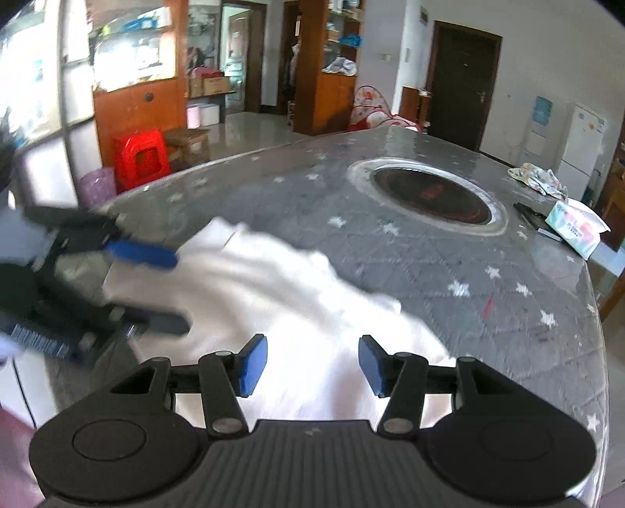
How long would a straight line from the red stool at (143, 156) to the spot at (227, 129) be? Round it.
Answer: 2.2m
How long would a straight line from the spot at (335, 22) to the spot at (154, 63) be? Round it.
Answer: 2.3m
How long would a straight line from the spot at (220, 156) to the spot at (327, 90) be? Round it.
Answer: 1.6m
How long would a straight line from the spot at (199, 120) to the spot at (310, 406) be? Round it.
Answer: 4.1m
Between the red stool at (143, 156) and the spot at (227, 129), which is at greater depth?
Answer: the spot at (227, 129)
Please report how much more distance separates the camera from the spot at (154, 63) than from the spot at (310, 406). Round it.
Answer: 1.4m
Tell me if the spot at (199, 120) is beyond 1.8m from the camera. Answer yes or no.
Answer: yes
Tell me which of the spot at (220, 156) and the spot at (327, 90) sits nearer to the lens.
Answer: the spot at (220, 156)
